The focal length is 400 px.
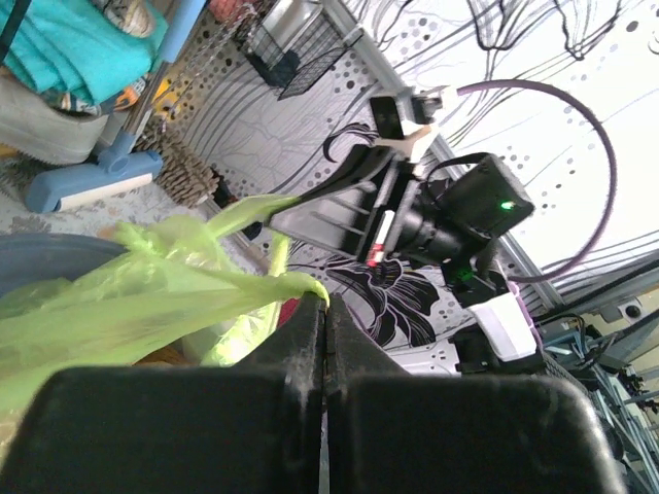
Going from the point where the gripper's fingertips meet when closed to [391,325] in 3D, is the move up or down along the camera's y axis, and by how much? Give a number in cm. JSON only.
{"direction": "down", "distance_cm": 16.0}

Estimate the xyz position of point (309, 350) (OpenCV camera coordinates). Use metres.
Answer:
(-0.004, 0.021, 0.088)

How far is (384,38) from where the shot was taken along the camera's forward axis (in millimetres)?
726

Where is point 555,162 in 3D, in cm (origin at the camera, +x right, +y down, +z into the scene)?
(41.2, -16.7, 72.1)

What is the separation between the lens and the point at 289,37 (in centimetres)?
63.4

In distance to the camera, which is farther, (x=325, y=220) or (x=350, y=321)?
(x=325, y=220)

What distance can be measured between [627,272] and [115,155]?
36.99 inches

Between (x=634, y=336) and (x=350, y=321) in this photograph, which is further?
(x=634, y=336)

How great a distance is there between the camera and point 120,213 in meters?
0.696

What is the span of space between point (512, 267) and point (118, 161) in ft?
2.505

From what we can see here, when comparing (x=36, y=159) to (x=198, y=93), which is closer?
(x=36, y=159)

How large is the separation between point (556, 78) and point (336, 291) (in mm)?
626

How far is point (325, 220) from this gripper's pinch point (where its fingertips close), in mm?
156

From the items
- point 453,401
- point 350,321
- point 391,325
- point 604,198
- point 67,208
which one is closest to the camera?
point 453,401

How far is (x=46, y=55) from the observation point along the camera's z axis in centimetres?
42.2

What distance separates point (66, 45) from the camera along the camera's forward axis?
0.431 m

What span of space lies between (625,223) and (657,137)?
0.154 meters

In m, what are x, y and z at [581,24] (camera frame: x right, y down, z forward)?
(0.402, -0.365, 0.628)

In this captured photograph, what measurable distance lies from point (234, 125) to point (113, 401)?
36.66 inches

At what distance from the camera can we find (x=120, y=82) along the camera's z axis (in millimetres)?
496

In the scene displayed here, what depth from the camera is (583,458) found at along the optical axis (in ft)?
0.101

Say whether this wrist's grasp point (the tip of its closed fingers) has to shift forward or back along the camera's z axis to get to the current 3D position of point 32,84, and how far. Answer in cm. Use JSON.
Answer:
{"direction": "forward", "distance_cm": 27.9}

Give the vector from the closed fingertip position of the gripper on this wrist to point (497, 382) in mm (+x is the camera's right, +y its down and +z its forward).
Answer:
(17, -4, -115)

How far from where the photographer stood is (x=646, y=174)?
0.684 meters

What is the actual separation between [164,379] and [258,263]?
30.71 inches

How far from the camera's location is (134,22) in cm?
50.5

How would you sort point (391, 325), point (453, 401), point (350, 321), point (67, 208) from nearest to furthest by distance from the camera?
point (453, 401), point (350, 321), point (67, 208), point (391, 325)
